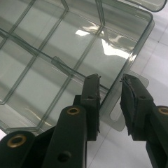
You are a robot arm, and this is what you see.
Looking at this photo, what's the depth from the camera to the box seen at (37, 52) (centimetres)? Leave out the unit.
17.1

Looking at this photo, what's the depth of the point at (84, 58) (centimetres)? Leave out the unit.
15.6

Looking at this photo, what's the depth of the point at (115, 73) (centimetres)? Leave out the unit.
14.4

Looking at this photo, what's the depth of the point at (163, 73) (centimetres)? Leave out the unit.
13.3

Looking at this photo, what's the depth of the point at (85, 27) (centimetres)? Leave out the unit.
16.4

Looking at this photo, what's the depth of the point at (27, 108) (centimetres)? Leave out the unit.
16.0

